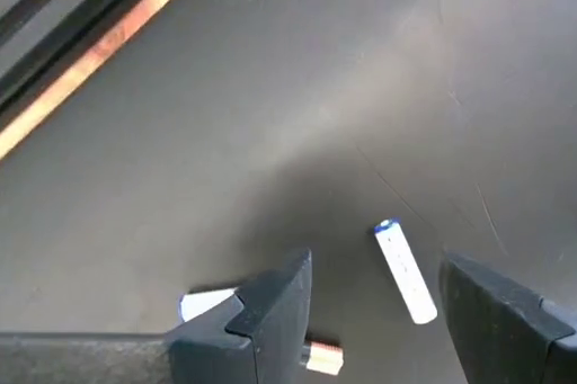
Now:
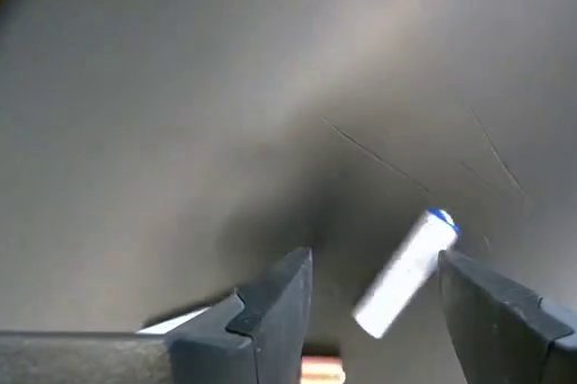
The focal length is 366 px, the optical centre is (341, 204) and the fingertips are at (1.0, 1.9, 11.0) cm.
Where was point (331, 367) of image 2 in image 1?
[332, 354]
